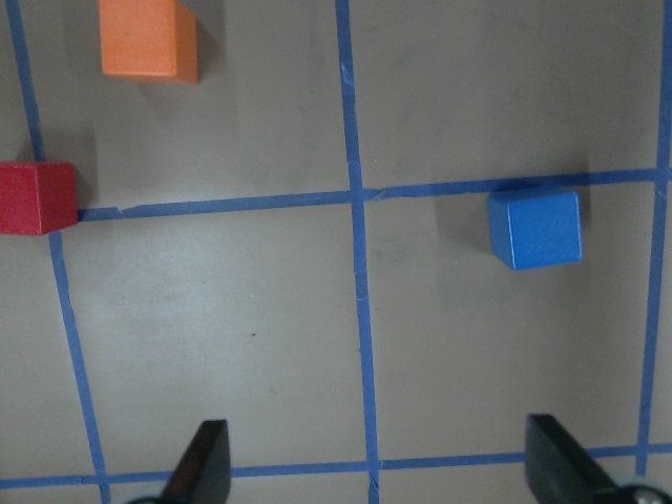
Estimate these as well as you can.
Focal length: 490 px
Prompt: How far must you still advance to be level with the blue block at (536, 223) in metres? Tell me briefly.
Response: Roughly 0.184m ahead of the tips.

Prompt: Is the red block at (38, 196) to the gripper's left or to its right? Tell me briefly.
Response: Looks like left.

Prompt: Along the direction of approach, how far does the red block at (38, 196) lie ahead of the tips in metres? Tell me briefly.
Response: 0.188m ahead.

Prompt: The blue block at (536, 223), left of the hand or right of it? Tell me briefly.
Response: Right, as far as I can tell.

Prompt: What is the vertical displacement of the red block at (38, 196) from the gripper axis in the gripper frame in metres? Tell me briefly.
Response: About 0.076m up.

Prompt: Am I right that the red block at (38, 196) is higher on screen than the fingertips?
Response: Yes.

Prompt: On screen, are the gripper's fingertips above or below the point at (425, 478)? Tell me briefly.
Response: The gripper's fingertips appear above the point at (425, 478) in the picture.

